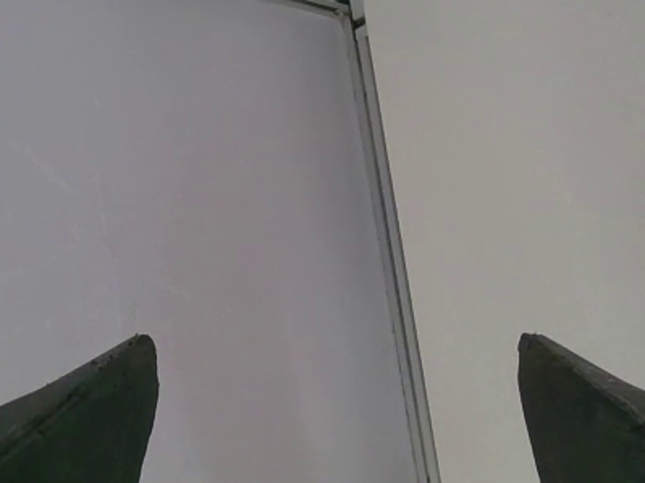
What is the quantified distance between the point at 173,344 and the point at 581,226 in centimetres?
30.6

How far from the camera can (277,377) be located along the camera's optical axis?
0.525 metres

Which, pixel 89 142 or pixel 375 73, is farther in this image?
pixel 375 73

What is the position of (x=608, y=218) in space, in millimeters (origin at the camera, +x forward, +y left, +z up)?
(421, -195, 15)

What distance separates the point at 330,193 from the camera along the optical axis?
59.5cm

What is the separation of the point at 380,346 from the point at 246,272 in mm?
169

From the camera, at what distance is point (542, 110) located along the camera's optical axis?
45.1cm

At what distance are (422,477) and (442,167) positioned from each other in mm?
309

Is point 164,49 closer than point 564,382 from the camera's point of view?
No

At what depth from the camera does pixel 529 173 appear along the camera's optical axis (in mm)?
461

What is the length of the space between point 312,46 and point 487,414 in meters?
0.372

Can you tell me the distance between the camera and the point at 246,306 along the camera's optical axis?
51.6 cm

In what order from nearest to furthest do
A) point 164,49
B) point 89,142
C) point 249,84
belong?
point 89,142 < point 164,49 < point 249,84

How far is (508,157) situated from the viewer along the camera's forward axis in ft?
1.550

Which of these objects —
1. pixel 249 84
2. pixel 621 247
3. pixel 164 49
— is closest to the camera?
pixel 621 247

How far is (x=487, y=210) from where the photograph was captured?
489mm

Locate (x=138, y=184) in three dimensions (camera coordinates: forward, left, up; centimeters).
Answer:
(46.8, 13.5, 4.1)

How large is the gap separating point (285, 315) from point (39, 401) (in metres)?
0.439

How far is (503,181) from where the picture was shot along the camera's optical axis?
0.477 metres

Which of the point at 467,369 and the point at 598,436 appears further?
the point at 467,369

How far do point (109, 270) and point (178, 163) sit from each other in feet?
0.334

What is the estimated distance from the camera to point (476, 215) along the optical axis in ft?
1.628

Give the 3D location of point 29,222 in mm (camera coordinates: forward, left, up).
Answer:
(413, 189, 12)
